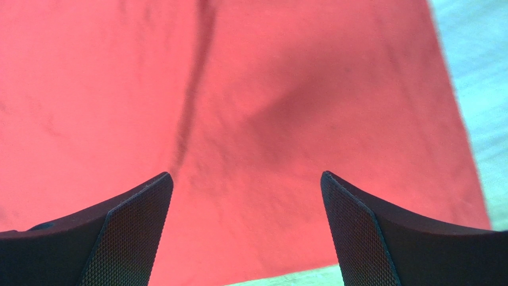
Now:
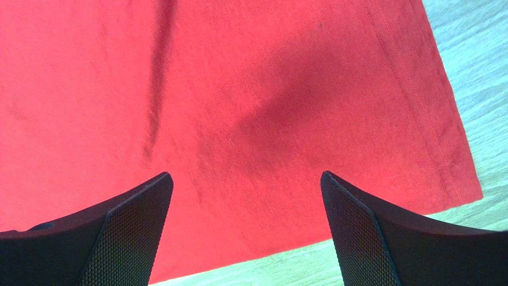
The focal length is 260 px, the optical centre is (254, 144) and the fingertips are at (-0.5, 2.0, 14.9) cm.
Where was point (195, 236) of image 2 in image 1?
[213, 252]
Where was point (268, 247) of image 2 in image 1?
[282, 266]
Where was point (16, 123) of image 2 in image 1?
[49, 139]
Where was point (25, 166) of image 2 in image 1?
[54, 178]
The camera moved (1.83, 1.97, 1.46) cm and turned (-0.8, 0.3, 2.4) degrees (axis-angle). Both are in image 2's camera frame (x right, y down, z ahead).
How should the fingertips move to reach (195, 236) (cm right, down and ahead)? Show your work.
Same point in image 1: (213, 252)
Lens distortion: small
With the camera's turn undone = (213, 252) rotated by (0.8, -0.3, -2.4) degrees = (216, 249)
Disparity in x = 216 - 195 = 21 px
Pixels from centre = 216 - 254 = -38 px
Depth = (focal length × move right - pixels from centre × move ahead) / disparity = (260 × 1.83 - (-38) × 1.46) / 21 = (475.8 - (-55.48)) / 21 = 531.28 / 21 = 25.3 cm
Right of the camera = (x - centre x) × depth / focal length = (195 - 254) × 25.3 / 260 = -5.7 cm
Down from the camera = (y - centre y) × depth / focal length = (236 - 144) × 25.3 / 260 = 9.0 cm
From the fingertips = (right, down, depth) - fingertips = (-5.7, 9.0, 25.3) - (-0.5, 2.0, 14.9) = (-5.2, 7.0, 10.4) cm
Would closing now pinch that exact spot? no
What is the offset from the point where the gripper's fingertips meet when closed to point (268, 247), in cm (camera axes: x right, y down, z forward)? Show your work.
Same point in image 1: (282, 266)
Lens distortion: small
With the camera's turn undone = (282, 266) rotated by (0.8, -0.3, -2.4) degrees = (285, 260)
Disparity in x = 285 - 268 = 17 px
Pixels from centre = 285 - 254 = 31 px
Depth = (focal length × move right - pixels from centre × move ahead) / disparity = (260 × 1.83 - 31 × 1.46) / 17 = (475.8 - 45.26) / 17 = 430.54 / 17 = 25.3 cm
Right of the camera = (x - centre x) × depth / focal length = (268 - 254) × 25.3 / 260 = 1.4 cm
Down from the camera = (y - centre y) × depth / focal length = (247 - 144) × 25.3 / 260 = 10.0 cm
From the fingertips = (right, down, depth) - fingertips = (1.4, 10.0, 25.3) - (-0.5, 2.0, 14.9) = (1.9, 8.0, 10.4) cm
Would closing now pinch that exact spot? no
